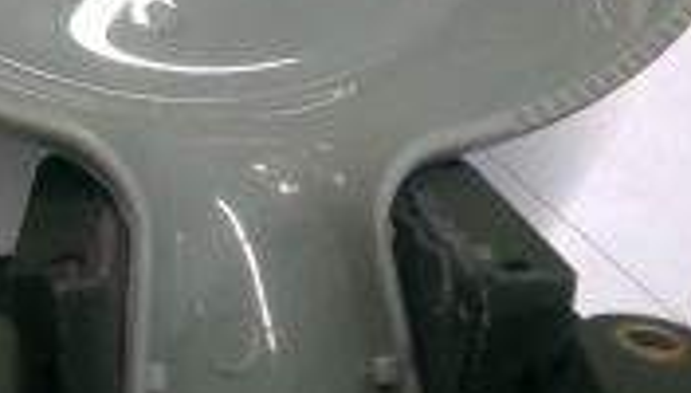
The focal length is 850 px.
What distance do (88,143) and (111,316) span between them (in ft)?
0.07

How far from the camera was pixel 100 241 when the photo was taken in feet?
0.28

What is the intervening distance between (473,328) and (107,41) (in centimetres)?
6.3

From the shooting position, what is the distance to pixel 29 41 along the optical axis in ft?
0.36

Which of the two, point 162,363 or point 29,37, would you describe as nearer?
point 162,363

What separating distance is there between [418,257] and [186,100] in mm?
40

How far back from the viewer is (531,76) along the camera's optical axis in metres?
0.12

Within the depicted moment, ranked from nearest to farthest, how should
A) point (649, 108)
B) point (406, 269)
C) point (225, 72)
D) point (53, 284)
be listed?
point (53, 284), point (406, 269), point (225, 72), point (649, 108)

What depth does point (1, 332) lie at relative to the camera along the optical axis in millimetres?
74

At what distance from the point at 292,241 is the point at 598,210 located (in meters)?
0.10

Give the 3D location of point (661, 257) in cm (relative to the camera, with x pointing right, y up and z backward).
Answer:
(6.0, -1.3, -17.9)

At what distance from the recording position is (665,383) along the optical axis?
0.08 m

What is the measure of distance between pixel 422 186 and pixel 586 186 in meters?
0.09

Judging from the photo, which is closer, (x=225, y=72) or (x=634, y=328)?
(x=634, y=328)

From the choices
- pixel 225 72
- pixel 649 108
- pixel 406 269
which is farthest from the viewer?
pixel 649 108

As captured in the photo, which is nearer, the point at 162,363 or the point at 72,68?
the point at 162,363

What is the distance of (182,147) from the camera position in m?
0.10

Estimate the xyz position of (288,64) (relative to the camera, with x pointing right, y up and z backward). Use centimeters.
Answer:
(-0.8, 1.8, -12.2)

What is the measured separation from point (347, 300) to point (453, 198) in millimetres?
16

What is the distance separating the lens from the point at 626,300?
0.564 ft

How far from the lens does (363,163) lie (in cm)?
10.5

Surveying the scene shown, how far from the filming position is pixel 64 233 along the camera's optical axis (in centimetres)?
8.5

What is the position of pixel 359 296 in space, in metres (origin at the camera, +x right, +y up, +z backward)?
(0.001, -0.011, -0.096)
